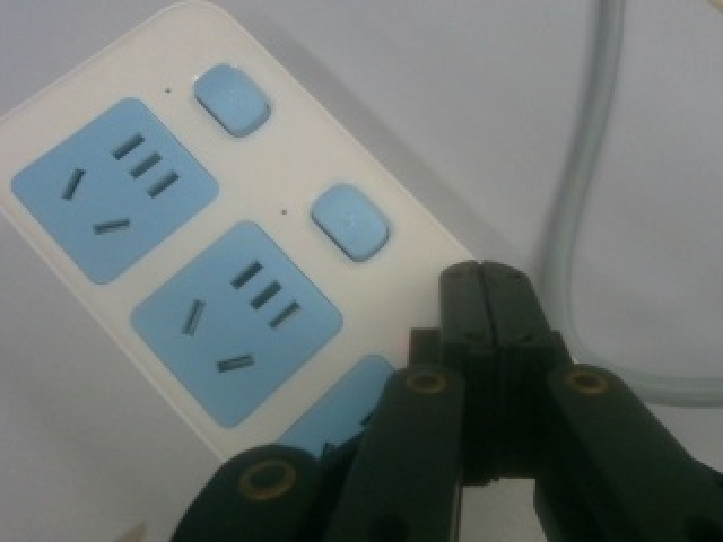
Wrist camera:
Estimate how far the power strip located at (x=238, y=242) lies from the small blue button located at (x=231, y=95) in the physical scene. Use cm. Leave out the unit.
=> 4
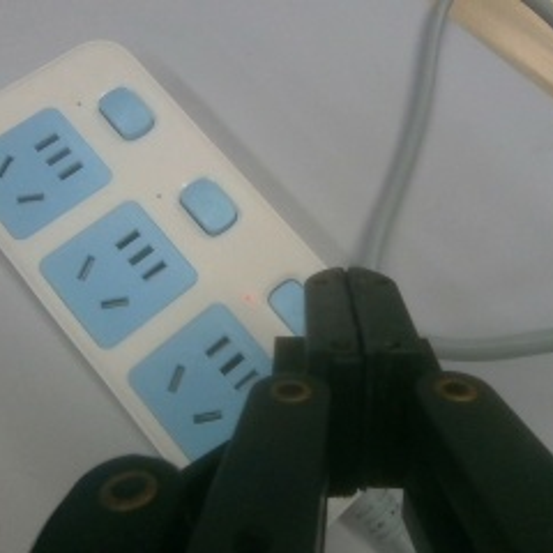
Estimate how far the small blue button located at (x=123, y=109) lies from the power strip located at (x=157, y=256) in the physical scene. Use cm. Leave out the unit.
=> 5
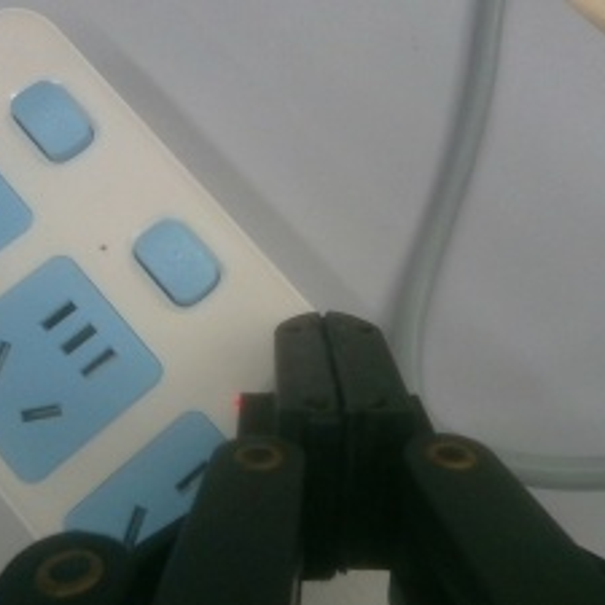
Estimate how far the power strip located at (x=60, y=286) lies from the small blue button located at (x=47, y=114) in the physical scene. Use cm. Leave out the unit.
=> 4
